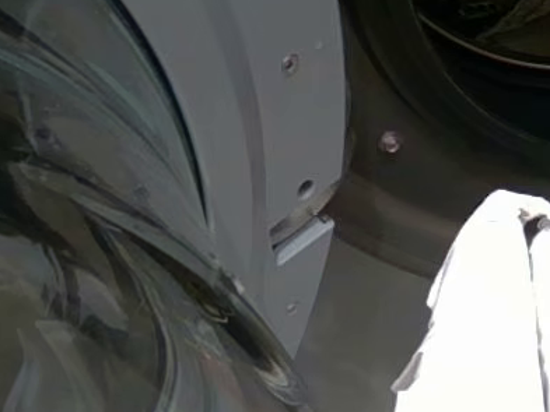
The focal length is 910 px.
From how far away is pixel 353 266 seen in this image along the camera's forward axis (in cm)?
52.0

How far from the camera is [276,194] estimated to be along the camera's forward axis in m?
0.368

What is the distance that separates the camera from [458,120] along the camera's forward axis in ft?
1.622

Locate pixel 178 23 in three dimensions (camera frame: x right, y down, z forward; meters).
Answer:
(-0.027, -0.054, 0.289)

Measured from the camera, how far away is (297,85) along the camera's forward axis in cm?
34.4

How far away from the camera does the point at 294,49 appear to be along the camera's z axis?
1.094 feet

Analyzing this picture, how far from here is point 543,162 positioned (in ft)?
1.753

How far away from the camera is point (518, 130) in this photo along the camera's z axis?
51.6 centimetres

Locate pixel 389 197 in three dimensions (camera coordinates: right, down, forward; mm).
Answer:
(65, -5, 519)

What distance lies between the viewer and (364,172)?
1.664 ft

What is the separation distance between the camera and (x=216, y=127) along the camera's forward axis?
322 millimetres

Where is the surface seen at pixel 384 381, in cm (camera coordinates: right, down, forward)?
(7.6, 12.2, 63.1)
